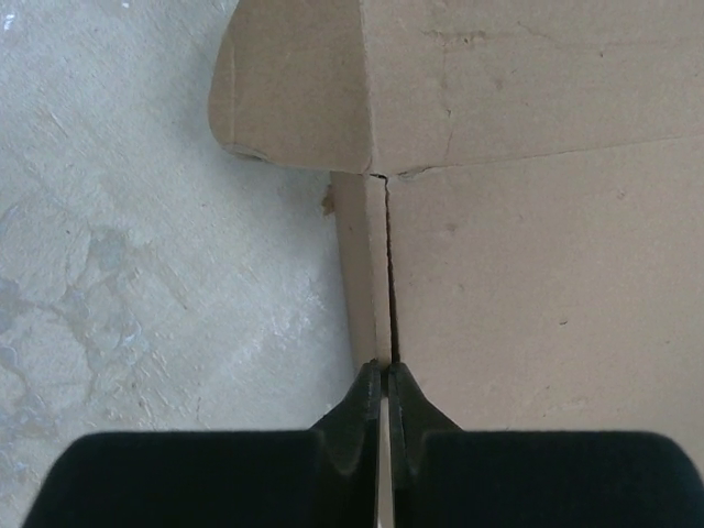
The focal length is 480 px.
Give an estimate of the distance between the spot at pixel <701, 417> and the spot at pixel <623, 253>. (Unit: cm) approx 11.0 centimeters
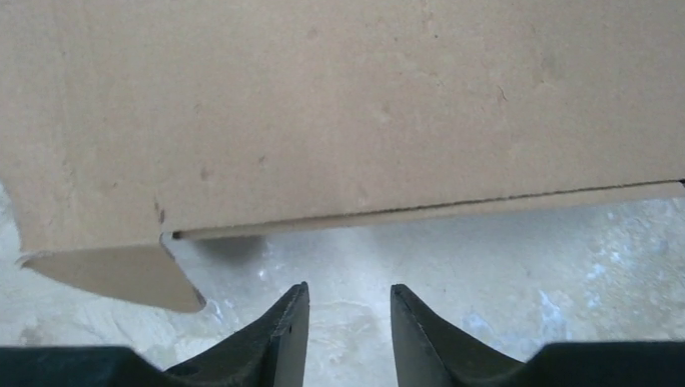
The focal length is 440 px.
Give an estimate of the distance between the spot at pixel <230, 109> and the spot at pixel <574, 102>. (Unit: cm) approx 11.3 centimeters
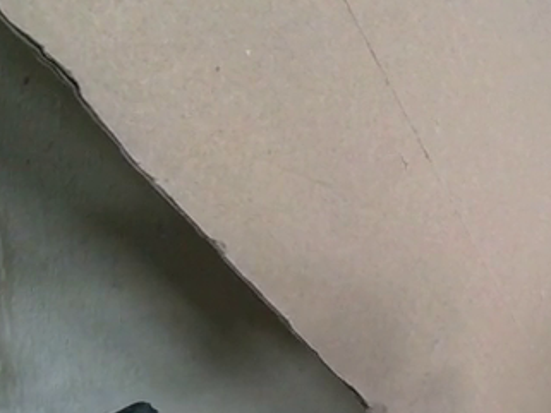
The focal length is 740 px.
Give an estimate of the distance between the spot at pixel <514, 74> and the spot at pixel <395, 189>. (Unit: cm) approx 7.0 centimeters
